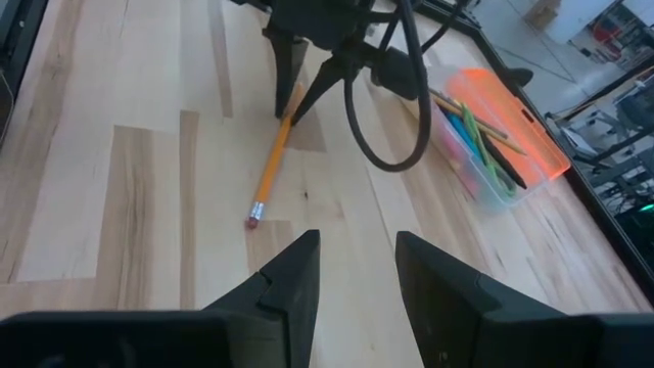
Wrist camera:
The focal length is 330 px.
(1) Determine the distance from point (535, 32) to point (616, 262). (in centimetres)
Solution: It's about 493.1cm.
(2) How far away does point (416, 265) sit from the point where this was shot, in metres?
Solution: Roughly 0.087m.
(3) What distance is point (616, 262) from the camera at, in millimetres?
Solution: I'd estimate 498mm.
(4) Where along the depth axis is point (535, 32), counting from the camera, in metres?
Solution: Point (535, 32) sits about 4.318m away.
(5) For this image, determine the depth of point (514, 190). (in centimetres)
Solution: 42.7cm or so.
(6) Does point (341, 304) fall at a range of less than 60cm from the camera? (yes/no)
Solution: yes
